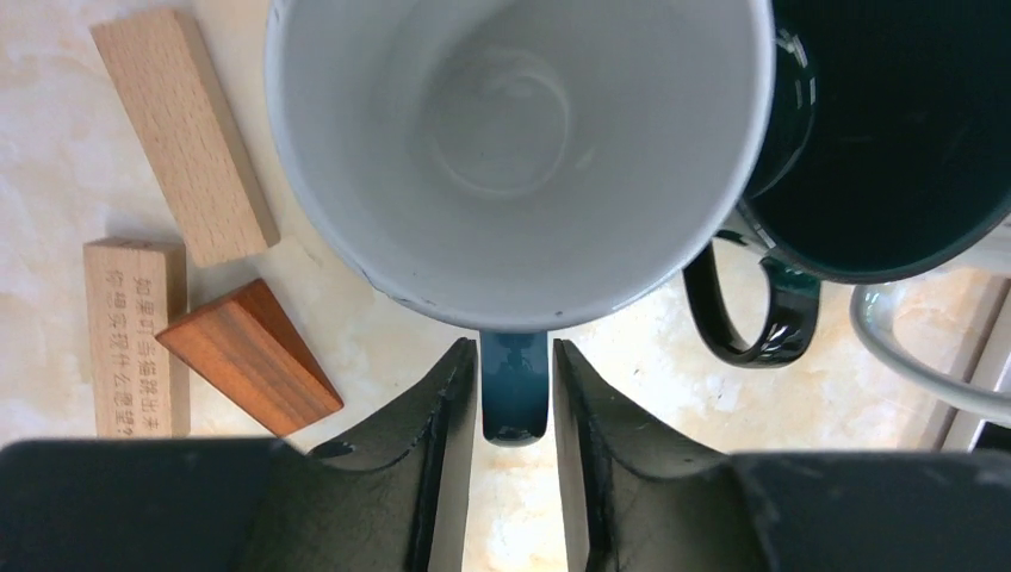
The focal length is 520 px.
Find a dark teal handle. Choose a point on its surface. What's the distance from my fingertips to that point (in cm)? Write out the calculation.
Where the fingertips would meet: at (513, 353), depth: about 14.9 cm
Dark teal handle: at (515, 393), depth: about 11.6 cm
Ahead = object depth - fingertip depth = 11.6 - 14.9 = -3.3 cm
Right of the fingertips: about 0.0 cm
Down from the fingertips: about 0.5 cm
Distance = sqrt(ahead^2 + right^2 + down^2) = sqrt((-3.3)^2 + 0.0^2 + 0.5^2) = 3.3 cm
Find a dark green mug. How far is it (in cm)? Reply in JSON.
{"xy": [882, 119], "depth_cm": 16.2}
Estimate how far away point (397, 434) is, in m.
0.08
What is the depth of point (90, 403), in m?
0.19
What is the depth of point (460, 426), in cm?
10.1
